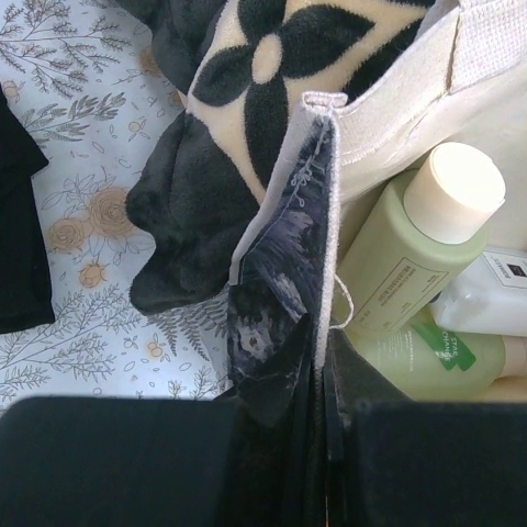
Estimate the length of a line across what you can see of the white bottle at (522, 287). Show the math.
Real size ≈ 7.4 cm
Endpoints: (519, 335), (525, 253)
Size in the image = √((525 - 519)² + (335 - 253)²) = 82 px
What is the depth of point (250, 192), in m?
0.24
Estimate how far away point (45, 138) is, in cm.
35.1
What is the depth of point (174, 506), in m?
0.03
